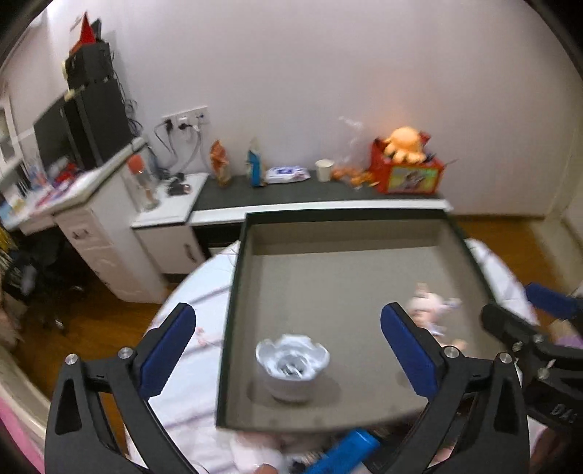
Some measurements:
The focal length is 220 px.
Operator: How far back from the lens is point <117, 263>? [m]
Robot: 0.786
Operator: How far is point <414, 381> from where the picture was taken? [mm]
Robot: 66
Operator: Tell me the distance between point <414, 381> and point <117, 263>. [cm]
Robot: 107.4
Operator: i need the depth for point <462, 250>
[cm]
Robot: 22.5
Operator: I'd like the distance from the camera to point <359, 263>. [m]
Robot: 0.276
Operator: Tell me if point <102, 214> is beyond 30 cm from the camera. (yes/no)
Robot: yes
